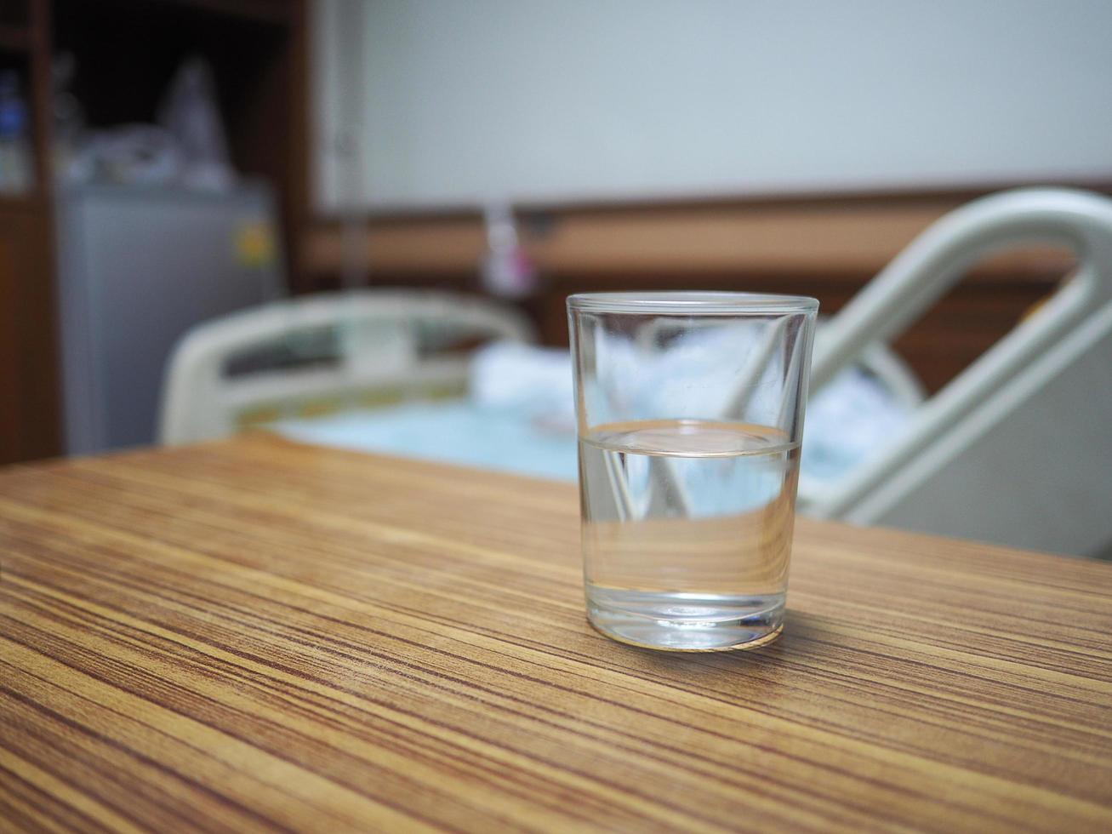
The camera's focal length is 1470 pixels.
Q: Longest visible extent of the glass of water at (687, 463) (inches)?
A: Roughly 4.4 inches at its longest.
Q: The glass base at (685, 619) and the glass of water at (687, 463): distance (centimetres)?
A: ~4.9 centimetres
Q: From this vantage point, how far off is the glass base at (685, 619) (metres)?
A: Approximately 0.463 metres.
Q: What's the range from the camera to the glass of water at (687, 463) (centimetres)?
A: The depth is 46.5 centimetres.
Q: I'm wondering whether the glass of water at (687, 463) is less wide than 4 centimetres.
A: No.
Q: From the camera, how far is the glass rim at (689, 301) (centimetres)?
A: The glass rim at (689, 301) sits about 45.6 centimetres away.
